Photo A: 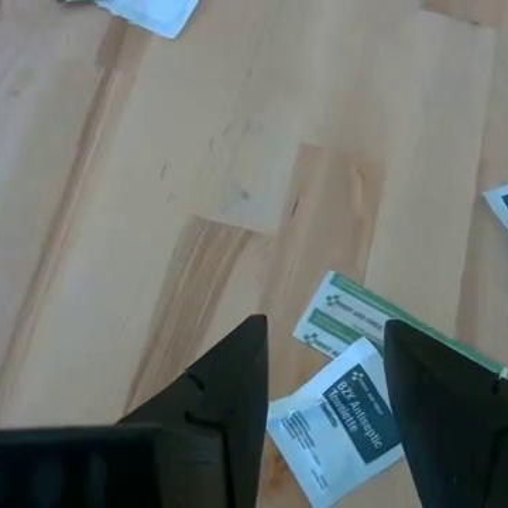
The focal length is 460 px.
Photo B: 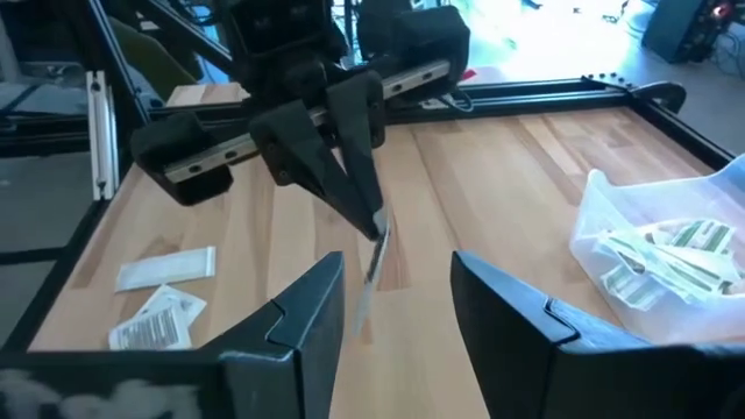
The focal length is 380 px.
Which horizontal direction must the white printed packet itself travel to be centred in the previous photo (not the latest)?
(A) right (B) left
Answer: (B) left
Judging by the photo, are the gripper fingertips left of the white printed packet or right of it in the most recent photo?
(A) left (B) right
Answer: (B) right
